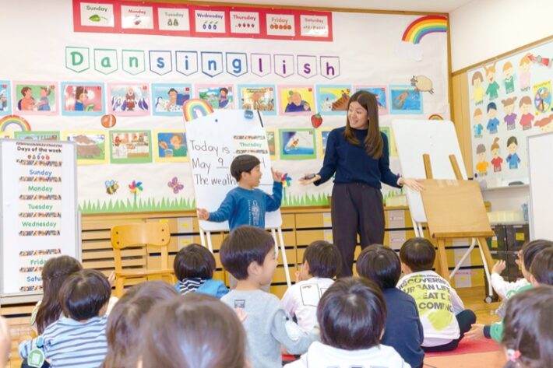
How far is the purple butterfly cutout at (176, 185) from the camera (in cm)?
596.5
